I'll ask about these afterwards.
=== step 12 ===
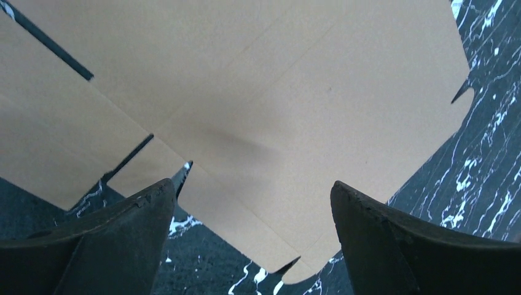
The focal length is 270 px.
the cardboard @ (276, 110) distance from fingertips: 6 cm
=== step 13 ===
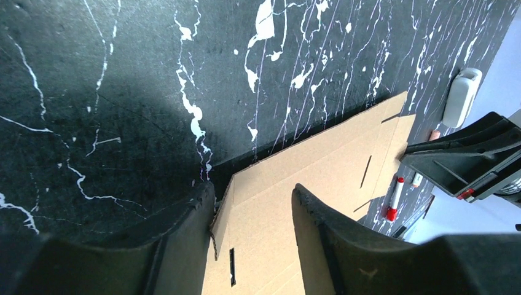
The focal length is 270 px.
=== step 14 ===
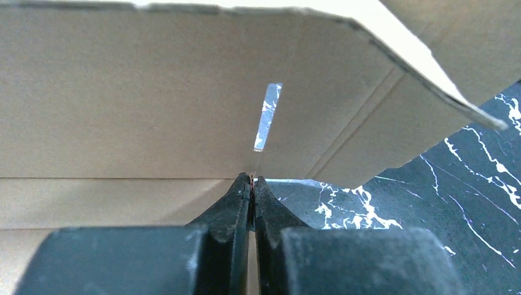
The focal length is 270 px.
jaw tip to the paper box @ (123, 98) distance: 8 cm
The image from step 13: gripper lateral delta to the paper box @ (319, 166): 6 cm to the right
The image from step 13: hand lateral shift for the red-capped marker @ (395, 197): 25 cm to the right
